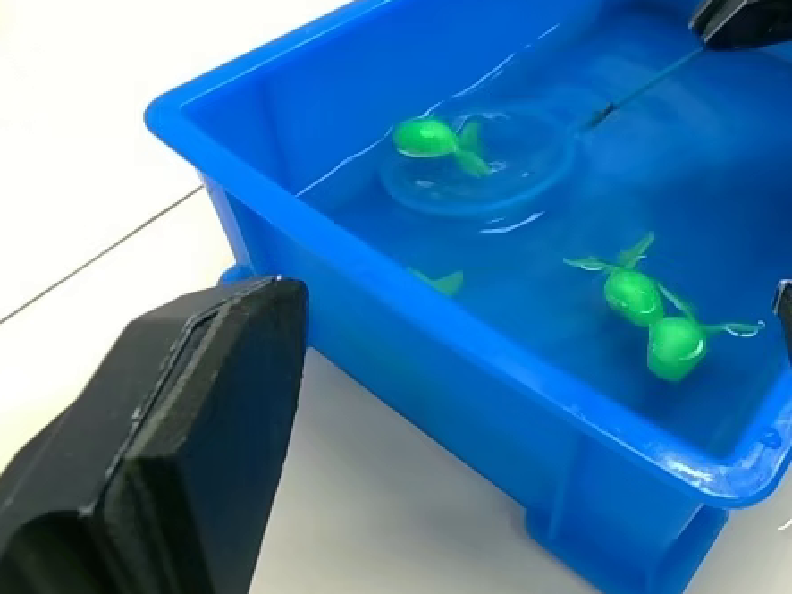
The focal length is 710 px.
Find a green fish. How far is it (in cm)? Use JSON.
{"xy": [424, 136], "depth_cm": 26.4}
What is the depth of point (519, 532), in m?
0.204
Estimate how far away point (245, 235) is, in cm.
20.5
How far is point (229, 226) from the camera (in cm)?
20.9
